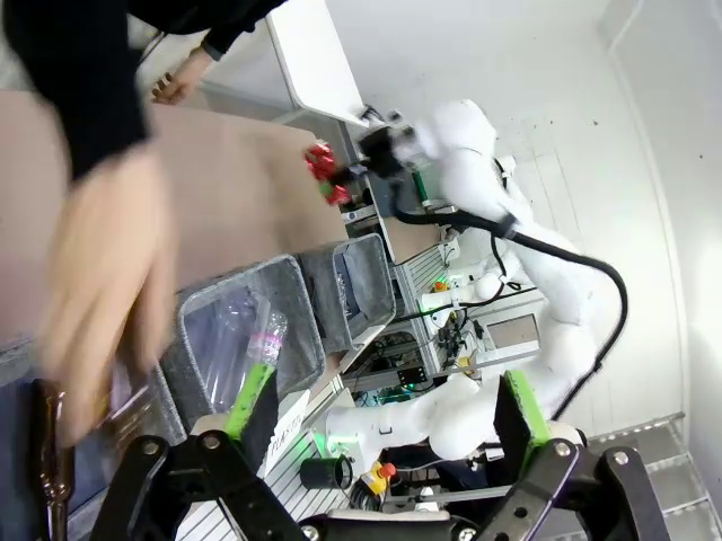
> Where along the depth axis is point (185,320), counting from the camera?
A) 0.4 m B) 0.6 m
B
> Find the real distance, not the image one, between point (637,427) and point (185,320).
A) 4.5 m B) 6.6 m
A
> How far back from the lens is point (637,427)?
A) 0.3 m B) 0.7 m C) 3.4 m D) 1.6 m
C
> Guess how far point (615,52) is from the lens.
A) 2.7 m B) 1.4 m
A
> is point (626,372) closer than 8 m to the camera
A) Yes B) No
A
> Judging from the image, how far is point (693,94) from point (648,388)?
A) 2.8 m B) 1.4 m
A
